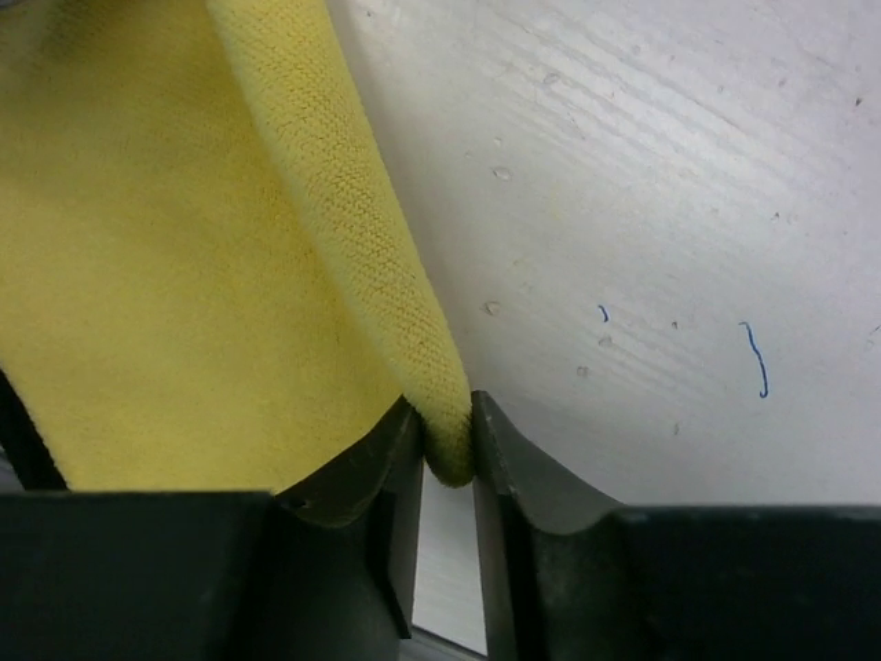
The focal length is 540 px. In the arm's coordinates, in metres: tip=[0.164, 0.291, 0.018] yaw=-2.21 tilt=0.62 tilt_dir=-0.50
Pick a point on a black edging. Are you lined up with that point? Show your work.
Black edging: at (29, 455)
Spot straight below the gripper: (446, 404)
Gap right in the picture ≈ -0.127 m
Gap up in the picture ≈ -0.020 m
Picture right, in the arm's axes = (cos(yaw), sin(yaw)) = (cos(-2.21), sin(-2.21)) = (-0.597, -0.803)
Picture up, in the arm's axes = (-sin(yaw), cos(yaw)) = (0.803, -0.597)
Move = gap right × picture right + gap up × picture up = -0.127 × (-0.597, -0.803) + (-0.020) × (0.803, -0.597) = (0.060, 0.114) m
Goal = tip + move = (0.164, 0.291) + (0.060, 0.114) = (0.224, 0.405) m
Length of the move = √(0.060² + 0.114²) = 0.129 m
Lined up (within 0.02 m)? 0.129 ≥ 0.02, so no
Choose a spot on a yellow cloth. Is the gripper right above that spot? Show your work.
Yellow cloth: at (218, 306)
Spot straight below the gripper: (446, 404)
Gap right in the picture ≈ -0.063 m
Gap up in the picture ≈ 0.026 m
Picture right, in the arm's axes = (cos(yaw), sin(yaw)) = (cos(-2.21), sin(-2.21)) = (-0.597, -0.803)
Picture up, in the arm's axes = (-sin(yaw), cos(yaw)) = (0.803, -0.597)
Move = gap right × picture right + gap up × picture up = -0.063 × (-0.597, -0.803) + 0.026 × (0.803, -0.597) = (0.058, 0.035) m
Goal = tip + move = (0.164, 0.291) + (0.058, 0.035) = (0.222, 0.326) m
Length of the move = √(0.058² + 0.035²) = 0.068 m
Lined up (within 0.02 m)? 0.068 ≥ 0.02, so no
